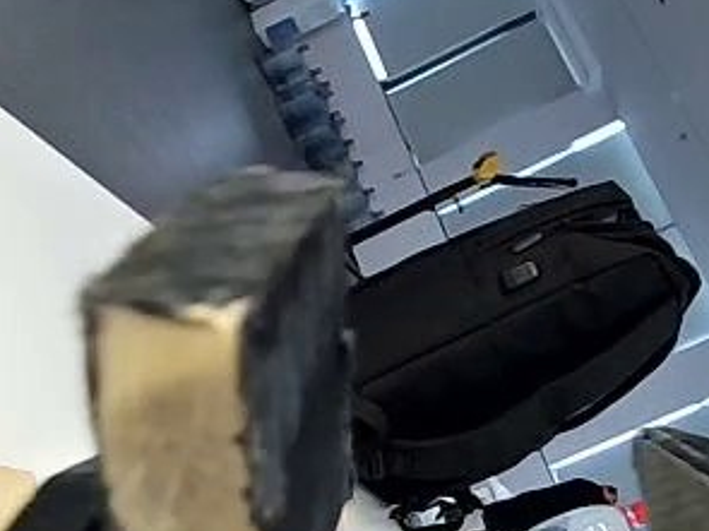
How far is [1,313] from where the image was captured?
0.406 metres

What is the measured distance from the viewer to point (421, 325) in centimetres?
78.0

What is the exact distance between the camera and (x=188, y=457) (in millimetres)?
57

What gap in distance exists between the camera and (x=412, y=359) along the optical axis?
774mm

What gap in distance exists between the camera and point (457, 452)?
802 mm

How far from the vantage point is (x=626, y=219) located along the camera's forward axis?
0.779 m

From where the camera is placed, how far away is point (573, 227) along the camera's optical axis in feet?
2.544

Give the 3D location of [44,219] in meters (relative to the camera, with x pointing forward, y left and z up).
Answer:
(0.498, 0.188, 0.024)

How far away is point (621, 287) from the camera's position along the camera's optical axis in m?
0.761

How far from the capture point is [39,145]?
54.0 cm

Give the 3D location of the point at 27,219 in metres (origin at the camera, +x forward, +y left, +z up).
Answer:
(0.479, 0.190, 0.022)
